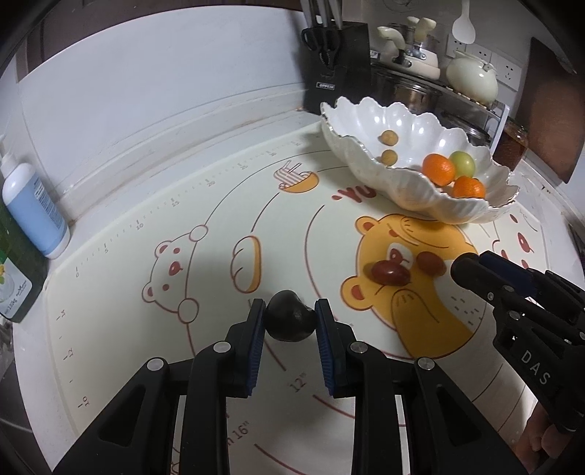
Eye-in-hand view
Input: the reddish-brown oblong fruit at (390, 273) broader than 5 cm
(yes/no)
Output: no
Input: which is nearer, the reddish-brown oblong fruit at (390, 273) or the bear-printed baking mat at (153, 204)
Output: the reddish-brown oblong fruit
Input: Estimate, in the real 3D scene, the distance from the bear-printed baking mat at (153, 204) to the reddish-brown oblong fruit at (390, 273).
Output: about 26 cm
